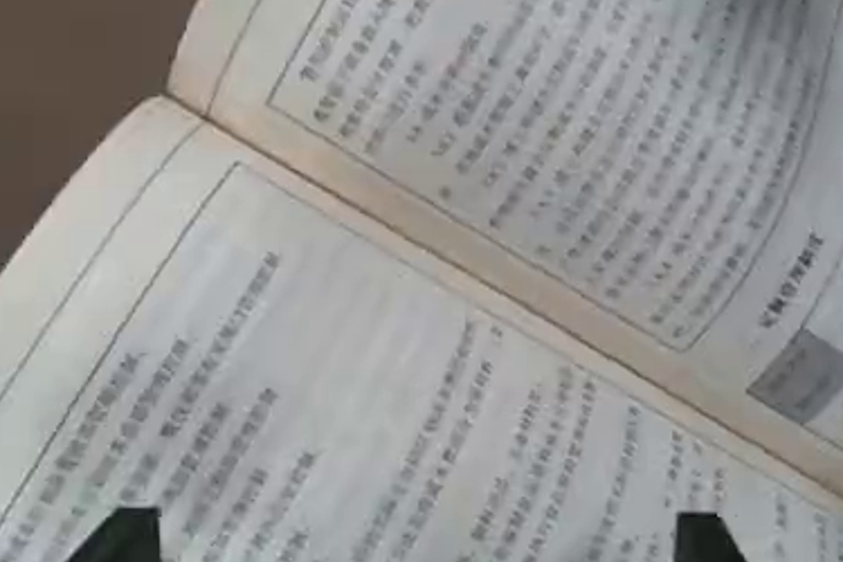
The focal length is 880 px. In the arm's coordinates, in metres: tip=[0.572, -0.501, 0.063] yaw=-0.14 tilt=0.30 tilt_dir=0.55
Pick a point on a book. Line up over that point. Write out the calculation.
Book: at (578, 189)
Going straight down, the gripper lands at: (403, 493)
Gap right in the picture ≈ 0.042 m
Gap up in the picture ≈ 0.066 m
Picture right, in the arm's axes = (cos(yaw), sin(yaw)) = (cos(-0.14), sin(-0.14)) = (0.990, -0.140)
Picture up, in the arm's axes = (-sin(yaw), cos(yaw)) = (0.140, 0.990)
Move = gap right * picture right + gap up * picture up = 0.042 * (0.990, -0.140) + 0.066 * (0.140, 0.990) = (0.051, 0.059) m
New position = tip + move = (0.572, -0.501) + (0.051, 0.059) = (0.623, -0.442) m
Length of the move = sqrt(0.051^2 + 0.059^2) = 0.078 m
Already lined up (within 0.02 m)? 0.078 >= 0.02, so no
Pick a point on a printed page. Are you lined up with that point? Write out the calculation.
Printed page: at (783, 149)
Going straight down, the gripper lands at: (403, 493)
Gap right in the picture ≈ 0.096 m
Gap up in the picture ≈ 0.077 m
Picture right, in the arm's axes = (cos(yaw), sin(yaw)) = (cos(-0.14), sin(-0.14)) = (0.990, -0.140)
Picture up, in the arm's axes = (-sin(yaw), cos(yaw)) = (0.140, 0.990)
Move = gap right * picture right + gap up * picture up = 0.096 * (0.990, -0.140) + 0.077 * (0.140, 0.990) = (0.106, 0.063) m
New position = tip + move = (0.572, -0.501) + (0.106, 0.063) = (0.678, -0.438) m
Length of the move = sqrt(0.106^2 + 0.063^2) = 0.123 m
Lined up (within 0.02 m)? 0.123 >= 0.02, so no
